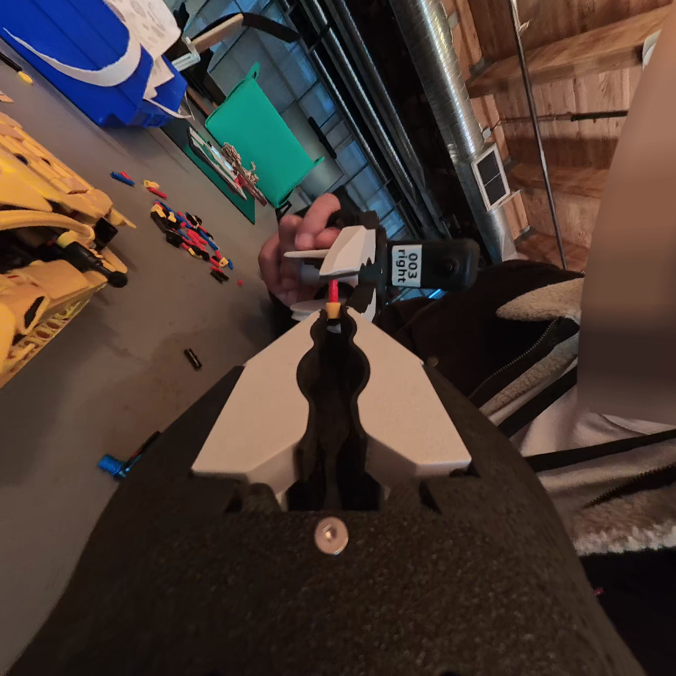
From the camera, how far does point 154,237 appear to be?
279mm

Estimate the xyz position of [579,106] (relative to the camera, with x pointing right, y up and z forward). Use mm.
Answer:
(2414, 2316, 2841)

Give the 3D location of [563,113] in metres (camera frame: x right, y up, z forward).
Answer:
(2.406, 2.391, 3.026)

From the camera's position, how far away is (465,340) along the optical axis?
356mm

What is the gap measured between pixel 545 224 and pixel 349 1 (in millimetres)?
4136

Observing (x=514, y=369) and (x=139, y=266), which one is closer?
(x=139, y=266)

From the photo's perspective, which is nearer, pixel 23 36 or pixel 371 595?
pixel 371 595

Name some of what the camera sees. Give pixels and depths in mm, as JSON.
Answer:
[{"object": "red pin", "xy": [332, 291], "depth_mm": 145}]

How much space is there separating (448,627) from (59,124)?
43.7 cm

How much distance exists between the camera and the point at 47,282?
0.364 ft

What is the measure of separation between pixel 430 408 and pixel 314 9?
662.9cm

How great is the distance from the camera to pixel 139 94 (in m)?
0.321

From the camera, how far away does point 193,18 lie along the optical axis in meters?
4.910

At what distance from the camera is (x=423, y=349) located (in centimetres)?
37.0

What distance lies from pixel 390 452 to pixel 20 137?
0.245m

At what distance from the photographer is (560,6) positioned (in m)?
2.399

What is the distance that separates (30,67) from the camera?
0.295 m

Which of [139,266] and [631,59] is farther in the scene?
[631,59]
